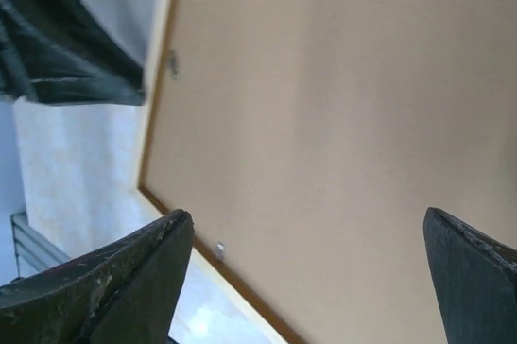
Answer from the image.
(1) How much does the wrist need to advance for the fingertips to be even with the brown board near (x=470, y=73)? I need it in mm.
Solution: Approx. 79 millimetres.
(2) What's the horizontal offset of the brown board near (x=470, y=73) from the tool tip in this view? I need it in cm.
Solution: 7.8 centimetres to the right.
